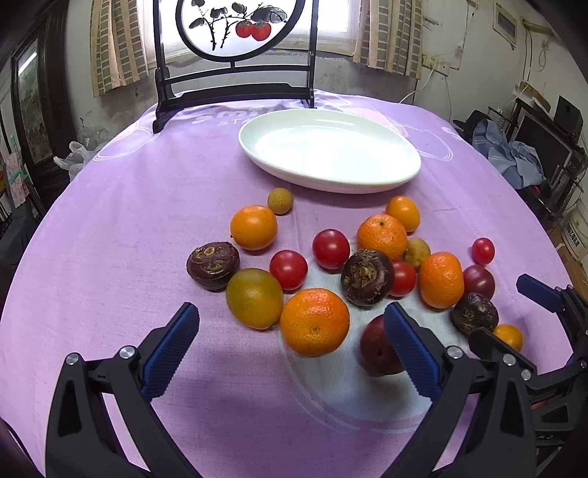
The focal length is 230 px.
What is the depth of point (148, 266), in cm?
17.3
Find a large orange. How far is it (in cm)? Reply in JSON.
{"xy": [315, 317], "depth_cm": 12.4}
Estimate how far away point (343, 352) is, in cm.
13.8
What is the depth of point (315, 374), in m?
0.127
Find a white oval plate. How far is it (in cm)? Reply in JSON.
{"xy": [323, 150], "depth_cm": 30.6}
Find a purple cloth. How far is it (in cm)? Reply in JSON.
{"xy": [101, 276], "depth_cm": 16.0}
